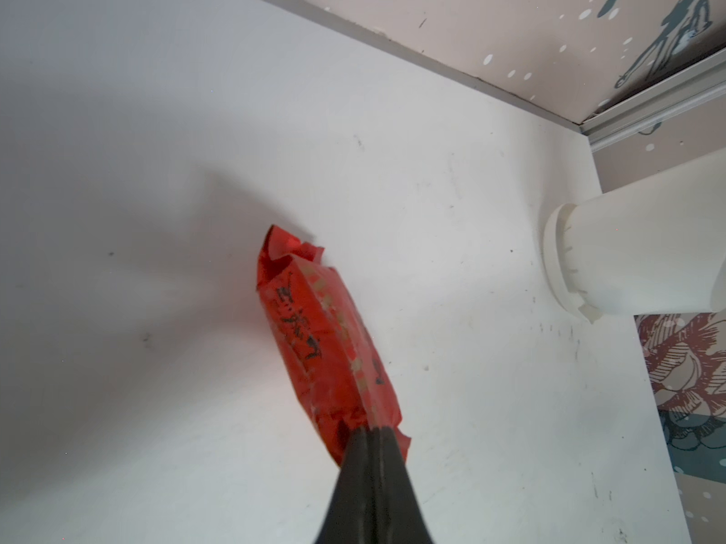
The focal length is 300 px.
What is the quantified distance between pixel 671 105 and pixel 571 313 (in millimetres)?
355

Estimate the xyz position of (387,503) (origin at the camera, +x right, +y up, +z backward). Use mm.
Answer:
(5, -46, -66)

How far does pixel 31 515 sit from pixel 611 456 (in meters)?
0.428

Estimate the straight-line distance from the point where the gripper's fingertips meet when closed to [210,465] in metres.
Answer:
0.072

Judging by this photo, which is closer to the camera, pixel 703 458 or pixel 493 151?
pixel 493 151

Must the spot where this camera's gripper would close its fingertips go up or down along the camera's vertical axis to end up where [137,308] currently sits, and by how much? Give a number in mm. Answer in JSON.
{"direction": "up", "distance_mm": 36}

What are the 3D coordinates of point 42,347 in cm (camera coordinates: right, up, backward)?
(-10.6, -2.3, -10.5)

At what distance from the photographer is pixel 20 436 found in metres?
0.098

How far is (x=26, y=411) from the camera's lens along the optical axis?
0.328 ft

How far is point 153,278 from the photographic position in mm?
125

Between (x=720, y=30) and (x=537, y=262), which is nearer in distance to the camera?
(x=537, y=262)

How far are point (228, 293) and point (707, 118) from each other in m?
0.611

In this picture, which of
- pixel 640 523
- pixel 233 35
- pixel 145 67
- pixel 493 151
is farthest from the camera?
pixel 640 523

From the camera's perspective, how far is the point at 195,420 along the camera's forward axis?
12.3cm

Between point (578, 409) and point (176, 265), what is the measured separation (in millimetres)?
350

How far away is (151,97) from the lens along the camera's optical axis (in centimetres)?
13.6

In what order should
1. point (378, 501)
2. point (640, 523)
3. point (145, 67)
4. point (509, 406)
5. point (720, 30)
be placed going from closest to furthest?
point (378, 501) → point (145, 67) → point (509, 406) → point (640, 523) → point (720, 30)

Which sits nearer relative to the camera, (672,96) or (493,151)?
(493,151)

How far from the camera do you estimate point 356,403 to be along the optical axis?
0.293ft

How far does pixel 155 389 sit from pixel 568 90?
543mm

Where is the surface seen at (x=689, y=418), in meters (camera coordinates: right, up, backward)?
(0.483, -0.203, -0.438)

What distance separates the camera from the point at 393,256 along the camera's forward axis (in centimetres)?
19.3

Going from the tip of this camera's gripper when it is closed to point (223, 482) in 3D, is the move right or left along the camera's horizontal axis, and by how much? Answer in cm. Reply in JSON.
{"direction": "left", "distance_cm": 5.9}

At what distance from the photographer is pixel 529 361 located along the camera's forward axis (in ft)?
0.845

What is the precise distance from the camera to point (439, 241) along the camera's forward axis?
0.720 ft

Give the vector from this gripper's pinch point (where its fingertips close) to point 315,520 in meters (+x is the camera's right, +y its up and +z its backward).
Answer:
(-0.025, -0.057, -0.045)

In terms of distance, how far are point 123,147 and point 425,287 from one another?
0.169 m
